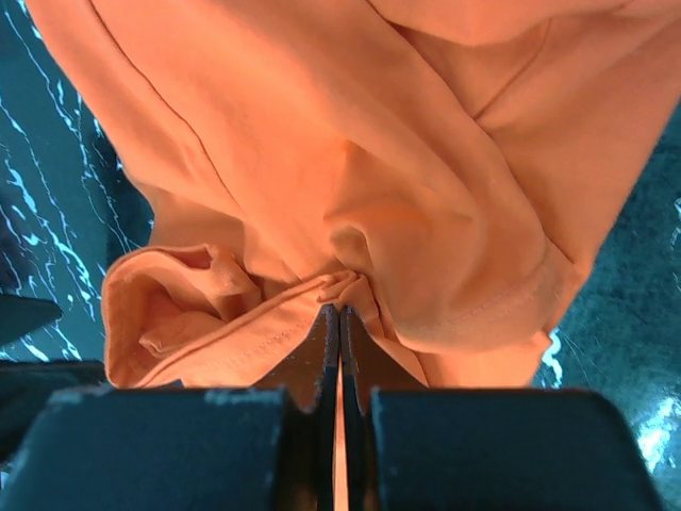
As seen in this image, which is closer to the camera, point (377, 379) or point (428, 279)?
point (377, 379)

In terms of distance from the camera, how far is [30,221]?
0.272m

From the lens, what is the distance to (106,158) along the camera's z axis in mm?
213

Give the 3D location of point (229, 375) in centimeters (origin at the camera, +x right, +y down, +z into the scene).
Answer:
(-5.3, 5.3, 19.1)

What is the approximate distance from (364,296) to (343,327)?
0.033m

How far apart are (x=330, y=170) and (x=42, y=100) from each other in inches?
6.64

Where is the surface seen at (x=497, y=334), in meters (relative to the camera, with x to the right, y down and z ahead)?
(0.048, 0.024, 0.131)

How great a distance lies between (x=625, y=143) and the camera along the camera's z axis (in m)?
0.118

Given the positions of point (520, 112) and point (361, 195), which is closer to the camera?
point (520, 112)

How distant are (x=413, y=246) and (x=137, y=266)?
0.419ft

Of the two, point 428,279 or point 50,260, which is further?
point 50,260

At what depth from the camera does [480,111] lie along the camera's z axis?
0.124 meters

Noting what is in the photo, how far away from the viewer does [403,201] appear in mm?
139

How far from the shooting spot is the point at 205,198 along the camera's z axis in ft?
0.540

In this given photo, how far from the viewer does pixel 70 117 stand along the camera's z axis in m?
0.209

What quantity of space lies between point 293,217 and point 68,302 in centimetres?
24.0

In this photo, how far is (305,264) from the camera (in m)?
0.168

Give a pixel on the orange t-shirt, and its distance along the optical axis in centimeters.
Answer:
(319, 138), 14.5 centimeters
